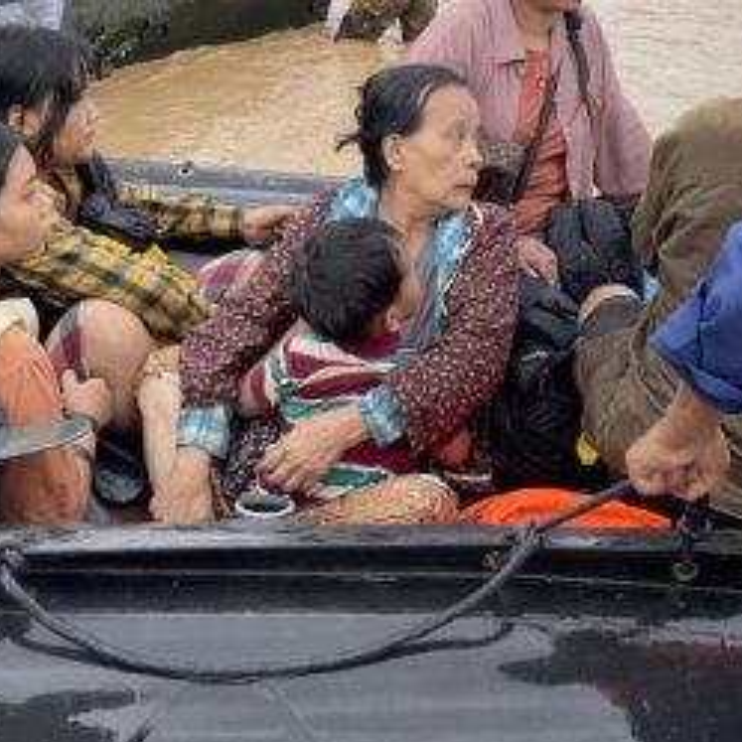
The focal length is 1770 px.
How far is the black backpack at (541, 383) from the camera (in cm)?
250.4
